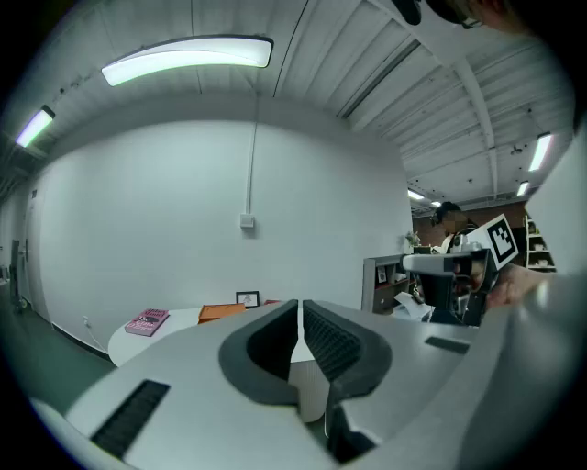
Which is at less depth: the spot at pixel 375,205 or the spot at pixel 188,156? The spot at pixel 188,156.
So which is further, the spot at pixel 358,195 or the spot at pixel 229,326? The spot at pixel 358,195.
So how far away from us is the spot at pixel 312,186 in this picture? 108.1 centimetres.
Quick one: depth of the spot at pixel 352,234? 118.4 centimetres.
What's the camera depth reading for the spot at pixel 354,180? 123.4 centimetres.
